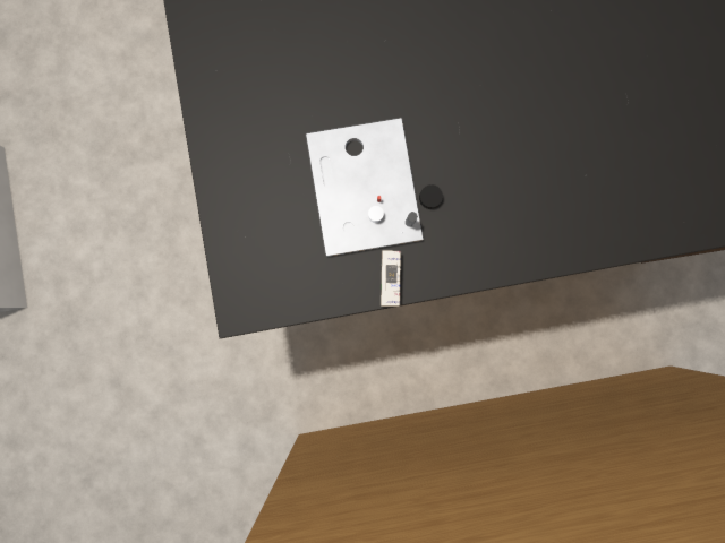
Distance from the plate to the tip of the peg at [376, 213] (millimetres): 25 mm
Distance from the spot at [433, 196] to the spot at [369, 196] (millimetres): 100 mm
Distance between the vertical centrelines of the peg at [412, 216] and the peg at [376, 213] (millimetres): 54 mm
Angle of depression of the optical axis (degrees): 86°
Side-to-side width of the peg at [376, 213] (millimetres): 23 mm
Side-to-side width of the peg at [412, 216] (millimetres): 15 mm
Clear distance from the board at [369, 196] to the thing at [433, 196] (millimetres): 7 mm
